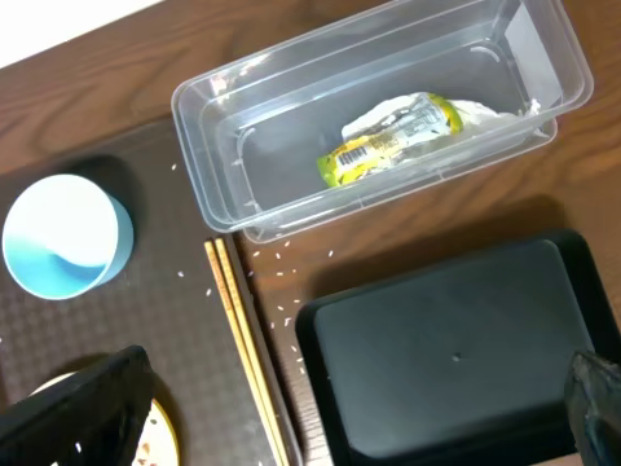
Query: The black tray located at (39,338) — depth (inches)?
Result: approximately 17.3 inches
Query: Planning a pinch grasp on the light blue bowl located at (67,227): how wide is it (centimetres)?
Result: approximately 12.2 centimetres
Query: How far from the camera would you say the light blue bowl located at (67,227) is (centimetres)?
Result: approximately 43.8 centimetres
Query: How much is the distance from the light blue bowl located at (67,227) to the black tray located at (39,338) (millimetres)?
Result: approximately 121 millimetres
